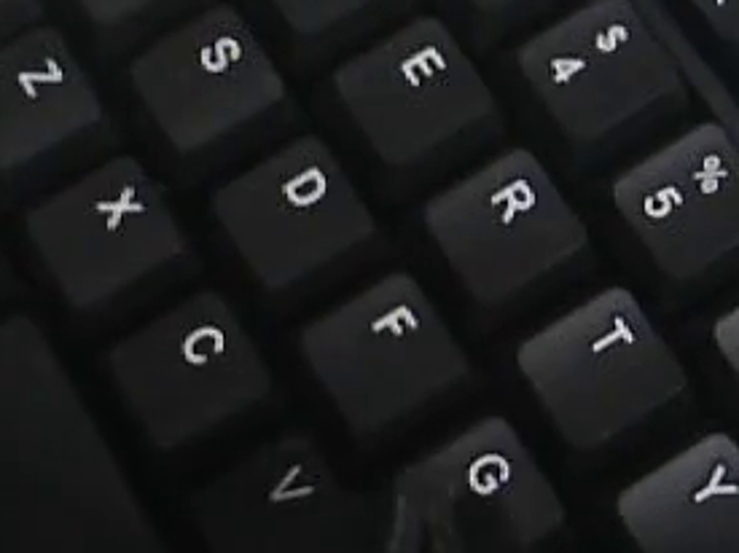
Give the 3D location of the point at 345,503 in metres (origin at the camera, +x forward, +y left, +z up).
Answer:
(0.141, 0.003, -0.024)

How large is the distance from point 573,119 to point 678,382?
1.24 inches

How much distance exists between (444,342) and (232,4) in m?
0.049

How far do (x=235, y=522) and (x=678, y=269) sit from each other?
0.180 ft

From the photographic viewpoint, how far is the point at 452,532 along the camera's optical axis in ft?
0.347

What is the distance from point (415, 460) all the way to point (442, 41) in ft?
0.156

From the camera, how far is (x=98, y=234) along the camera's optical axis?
15.0cm

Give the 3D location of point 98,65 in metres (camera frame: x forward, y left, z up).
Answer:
(0.156, 0.032, 0.025)

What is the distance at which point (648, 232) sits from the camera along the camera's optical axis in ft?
0.471

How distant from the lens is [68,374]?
14.8cm

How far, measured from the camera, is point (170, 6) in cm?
15.6

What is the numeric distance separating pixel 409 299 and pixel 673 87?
1.49 inches

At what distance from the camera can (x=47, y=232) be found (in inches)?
5.93

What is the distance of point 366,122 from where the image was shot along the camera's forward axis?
0.490 ft

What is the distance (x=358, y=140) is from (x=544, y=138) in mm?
21

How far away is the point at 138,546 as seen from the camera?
0.466ft

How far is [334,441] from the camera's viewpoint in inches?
5.61

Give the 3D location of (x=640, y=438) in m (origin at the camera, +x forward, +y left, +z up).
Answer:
(0.139, -0.029, -0.017)
